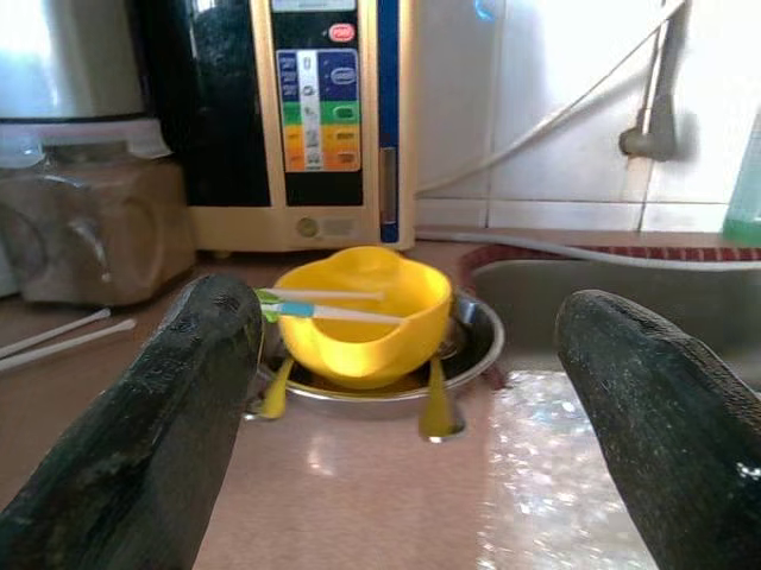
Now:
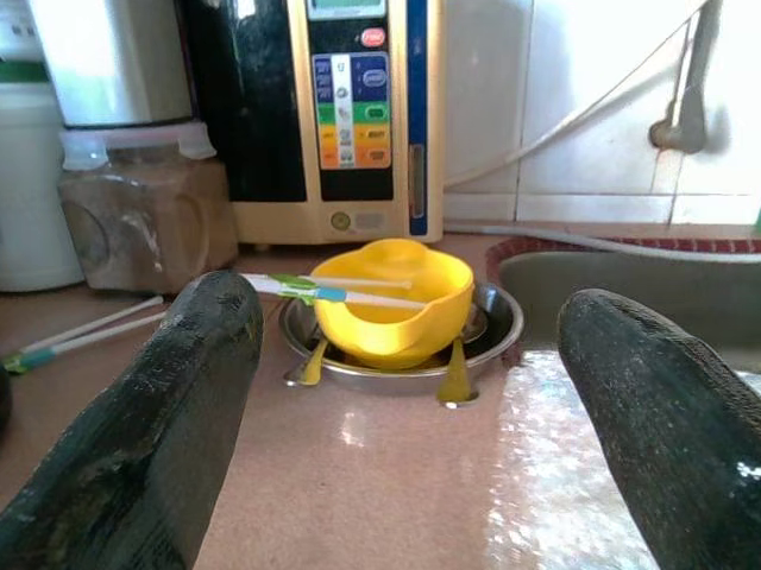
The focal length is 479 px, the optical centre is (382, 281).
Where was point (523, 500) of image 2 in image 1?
[517, 544]
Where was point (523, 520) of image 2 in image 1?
[518, 568]
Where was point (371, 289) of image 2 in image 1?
[341, 301]
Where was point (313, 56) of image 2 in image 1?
[277, 51]
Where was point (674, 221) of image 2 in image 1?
[644, 229]
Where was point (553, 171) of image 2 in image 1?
[525, 178]
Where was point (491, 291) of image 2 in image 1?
[470, 303]
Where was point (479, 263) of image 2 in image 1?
[453, 272]
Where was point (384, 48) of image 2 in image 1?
[354, 44]
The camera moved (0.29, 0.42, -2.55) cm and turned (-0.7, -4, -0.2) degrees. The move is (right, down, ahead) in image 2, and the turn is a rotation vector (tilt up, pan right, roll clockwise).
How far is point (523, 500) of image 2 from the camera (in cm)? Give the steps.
Same point in image 1: (517, 544)
Lens distortion: small
With the camera's turn undone = (517, 544) rotated by (0.7, 4, 0.2) degrees = (552, 543)
Parallax in y = 543 - 500 = 43 px
Pixels from centre = 543 - 281 = 262 px
Depth = (focal length · move down - pixels from centre · move ahead) / parallax = (479 · 0.42 - 262 · (-2.55)) / 43 = (201.18 - (-668.1)) / 43 = 869.28 / 43 = 20.2 cm
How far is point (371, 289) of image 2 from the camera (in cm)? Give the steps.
Same point in image 1: (341, 301)
Lens distortion: small
With the camera's turn undone = (341, 301) rotated by (0.7, 4, 0.2) degrees = (374, 295)
Parallax in y = 295 - 289 = 6 px, too small to triangulate
Estimated depth ≈ 33.0 cm
